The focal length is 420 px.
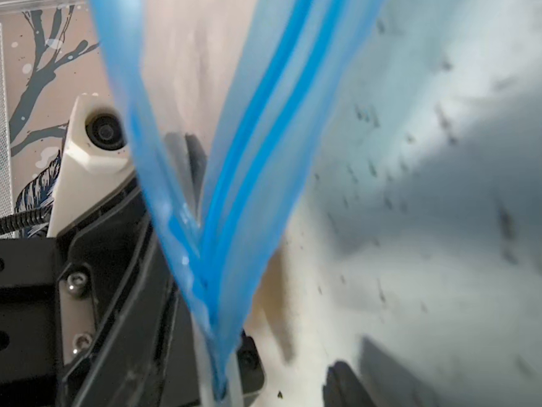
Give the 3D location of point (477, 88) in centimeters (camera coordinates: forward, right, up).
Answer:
(5.0, 2.4, 1.3)

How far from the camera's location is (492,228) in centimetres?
5.5

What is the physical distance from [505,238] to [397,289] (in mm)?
30

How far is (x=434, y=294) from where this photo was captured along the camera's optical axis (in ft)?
0.23

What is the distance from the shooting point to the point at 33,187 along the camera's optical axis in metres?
0.67

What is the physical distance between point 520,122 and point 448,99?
1.1 centimetres

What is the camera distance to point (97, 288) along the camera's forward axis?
0.14 m

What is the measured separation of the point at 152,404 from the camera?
9.5 cm

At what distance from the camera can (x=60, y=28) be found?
726 mm

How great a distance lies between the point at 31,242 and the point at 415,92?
151 mm

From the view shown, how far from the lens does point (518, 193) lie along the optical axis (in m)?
0.05

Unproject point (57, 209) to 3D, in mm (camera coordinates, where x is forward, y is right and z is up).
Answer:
(173, -92, -2)

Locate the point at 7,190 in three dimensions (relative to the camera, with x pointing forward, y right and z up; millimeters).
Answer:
(618, -411, 21)

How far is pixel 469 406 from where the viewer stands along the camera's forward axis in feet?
0.23

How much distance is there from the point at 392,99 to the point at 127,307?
86 millimetres

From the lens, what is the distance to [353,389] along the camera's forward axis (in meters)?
0.09

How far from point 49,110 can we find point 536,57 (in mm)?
795
